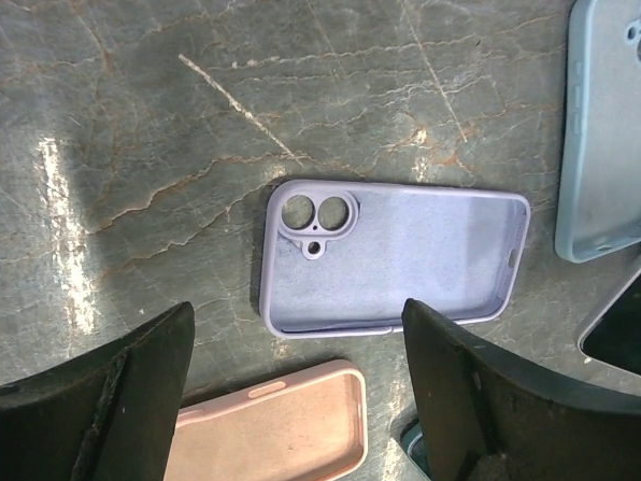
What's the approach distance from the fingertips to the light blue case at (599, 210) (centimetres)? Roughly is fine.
11 cm.
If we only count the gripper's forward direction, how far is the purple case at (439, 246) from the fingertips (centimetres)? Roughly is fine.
7 cm.
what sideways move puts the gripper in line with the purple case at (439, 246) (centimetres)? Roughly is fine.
8 cm to the right.
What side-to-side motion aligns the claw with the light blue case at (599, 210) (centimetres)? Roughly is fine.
19 cm to the right.
